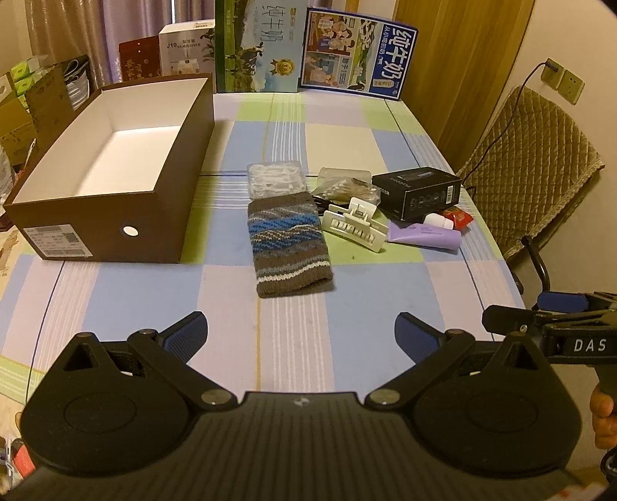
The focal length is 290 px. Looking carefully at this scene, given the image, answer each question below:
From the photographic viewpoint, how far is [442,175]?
1.307ft

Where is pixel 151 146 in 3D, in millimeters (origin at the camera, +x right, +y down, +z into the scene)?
(-281, -182, 464)

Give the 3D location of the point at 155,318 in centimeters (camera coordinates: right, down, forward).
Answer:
(-16.0, 8.3, 27.9)

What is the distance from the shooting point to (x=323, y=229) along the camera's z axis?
1.255 ft

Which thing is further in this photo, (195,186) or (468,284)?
(195,186)

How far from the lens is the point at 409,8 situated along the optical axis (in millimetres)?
542

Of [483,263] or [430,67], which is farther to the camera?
[430,67]

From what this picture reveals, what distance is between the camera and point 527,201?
655mm

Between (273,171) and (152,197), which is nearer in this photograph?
(152,197)

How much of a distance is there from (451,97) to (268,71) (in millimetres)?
620

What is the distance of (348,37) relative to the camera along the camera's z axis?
0.555 meters

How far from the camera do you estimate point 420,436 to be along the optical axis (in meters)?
0.045

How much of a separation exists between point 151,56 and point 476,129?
3.600 ft

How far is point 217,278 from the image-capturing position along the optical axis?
1.055 feet

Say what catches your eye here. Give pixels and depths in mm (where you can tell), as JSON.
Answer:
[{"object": "white hair clip", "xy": [355, 227], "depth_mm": 360}, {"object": "knitted pouch", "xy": [289, 247], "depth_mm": 336}, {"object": "purple tube", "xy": [424, 236], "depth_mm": 373}, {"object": "table", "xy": [370, 305], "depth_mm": 319}, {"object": "black carton", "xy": [418, 192], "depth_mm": 360}, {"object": "open brown box", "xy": [112, 193]}]

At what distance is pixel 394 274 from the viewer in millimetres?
349

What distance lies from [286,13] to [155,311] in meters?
0.613

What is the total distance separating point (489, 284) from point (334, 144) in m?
0.364
